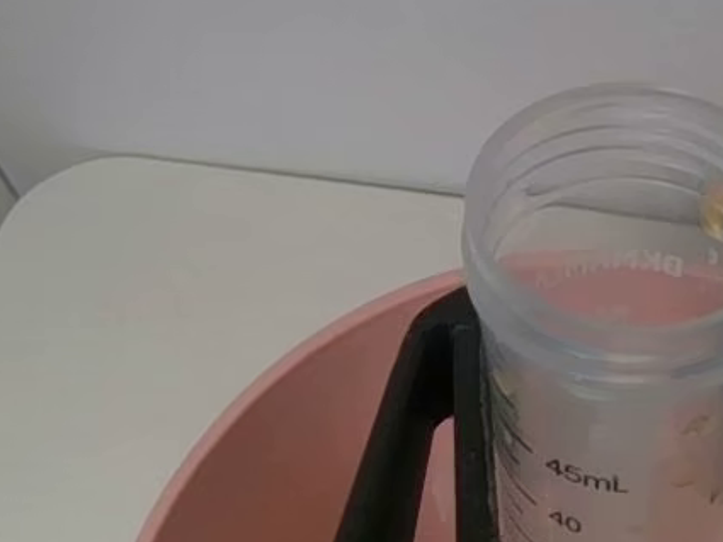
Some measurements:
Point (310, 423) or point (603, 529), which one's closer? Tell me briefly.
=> Comparing point (603, 529) with point (310, 423), the nearer to the camera is point (603, 529).
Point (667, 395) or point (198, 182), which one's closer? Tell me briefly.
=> Comparing point (198, 182) with point (667, 395), the nearer to the camera is point (667, 395).
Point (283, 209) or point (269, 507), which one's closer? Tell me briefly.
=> Comparing point (269, 507) with point (283, 209), the nearer to the camera is point (269, 507).
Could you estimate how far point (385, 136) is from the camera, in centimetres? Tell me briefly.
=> Looking through the camera, point (385, 136) is about 28.2 centimeters away.
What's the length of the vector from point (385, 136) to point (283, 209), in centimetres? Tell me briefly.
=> The segment joining point (385, 136) and point (283, 209) has a length of 3.3 centimeters.
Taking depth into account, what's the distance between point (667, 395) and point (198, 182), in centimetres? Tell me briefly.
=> A string stretched from point (667, 395) to point (198, 182) would measure 21.2 centimeters.
